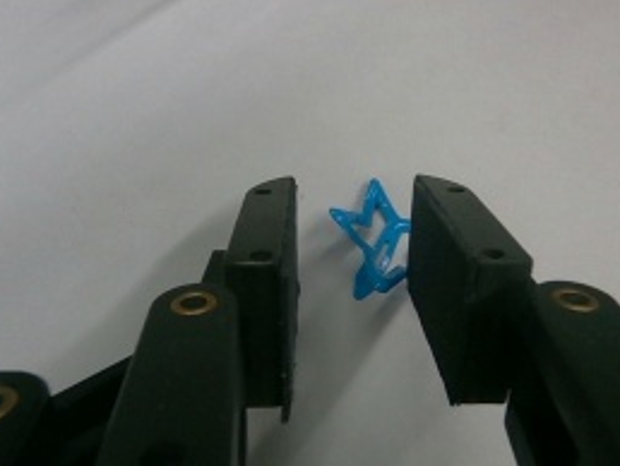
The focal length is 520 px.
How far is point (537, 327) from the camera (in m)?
0.070
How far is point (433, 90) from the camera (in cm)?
13.8
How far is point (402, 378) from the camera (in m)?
0.109
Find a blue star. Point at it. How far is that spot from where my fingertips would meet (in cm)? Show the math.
Where the fingertips would meet: pixel (366, 254), depth ≈ 11.2 cm
Blue star: pixel (368, 239), depth ≈ 11.9 cm
Forward = object depth − fingertip depth = 11.9 − 11.2 = 0.7 cm
Right of the fingertips ≈ 0.1 cm
Down from the fingertips ≈ -0.3 cm
Total distance = √(forward² + right² + down²) = √(0.7² + 0.1² + (-0.3)²) = 0.8 cm
